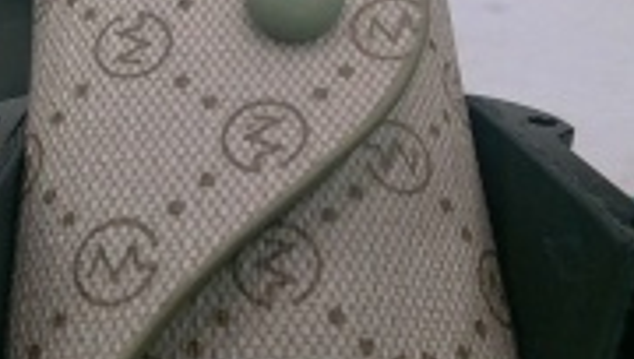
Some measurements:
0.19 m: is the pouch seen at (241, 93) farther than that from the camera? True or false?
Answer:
False
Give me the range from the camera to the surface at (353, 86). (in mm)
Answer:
~76 mm
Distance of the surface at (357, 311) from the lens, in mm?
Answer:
~76 mm
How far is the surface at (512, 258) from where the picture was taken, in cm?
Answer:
~9.1 cm
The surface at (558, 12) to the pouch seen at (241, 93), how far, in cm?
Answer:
~19.6 cm
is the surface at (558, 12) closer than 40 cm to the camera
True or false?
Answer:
True
